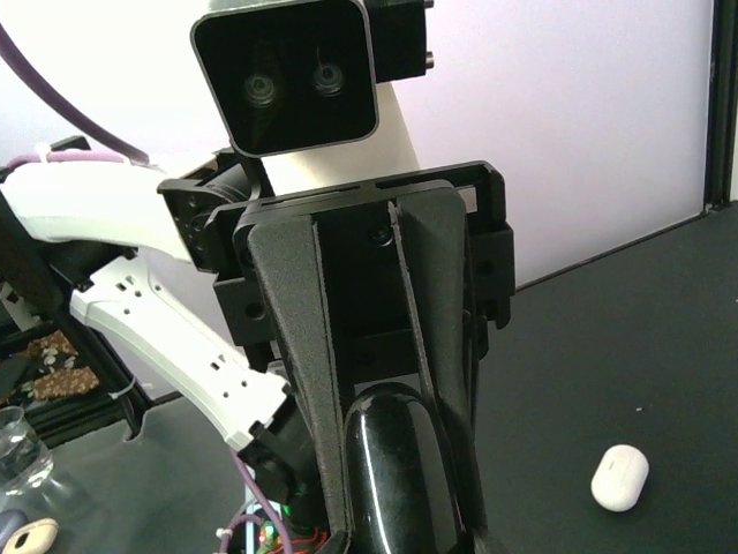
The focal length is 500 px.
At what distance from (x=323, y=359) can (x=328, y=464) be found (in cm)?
2.5

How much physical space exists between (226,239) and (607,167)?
2.516ft

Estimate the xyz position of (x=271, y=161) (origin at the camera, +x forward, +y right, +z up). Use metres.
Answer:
(0.171, -0.033, 0.039)

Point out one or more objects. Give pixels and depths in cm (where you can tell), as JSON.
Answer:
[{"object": "closed white pebble-shaped case", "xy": [619, 477], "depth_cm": 43.7}, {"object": "glass jar", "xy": [1, 449]}]

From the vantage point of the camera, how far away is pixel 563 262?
845mm

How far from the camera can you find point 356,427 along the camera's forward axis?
10.6 centimetres

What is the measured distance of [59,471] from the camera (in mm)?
723

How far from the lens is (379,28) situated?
0.135 m

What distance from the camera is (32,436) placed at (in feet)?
2.368

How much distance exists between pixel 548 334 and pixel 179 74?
564 millimetres

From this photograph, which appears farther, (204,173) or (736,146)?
(736,146)

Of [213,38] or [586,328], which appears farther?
[586,328]

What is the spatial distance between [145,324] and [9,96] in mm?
354

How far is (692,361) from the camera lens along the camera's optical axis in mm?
544

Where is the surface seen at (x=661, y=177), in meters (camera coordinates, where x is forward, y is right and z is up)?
(0.810, 0.493, 0.168)

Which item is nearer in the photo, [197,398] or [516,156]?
[197,398]

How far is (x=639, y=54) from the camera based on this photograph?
0.710 metres

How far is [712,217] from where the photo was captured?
0.770 metres
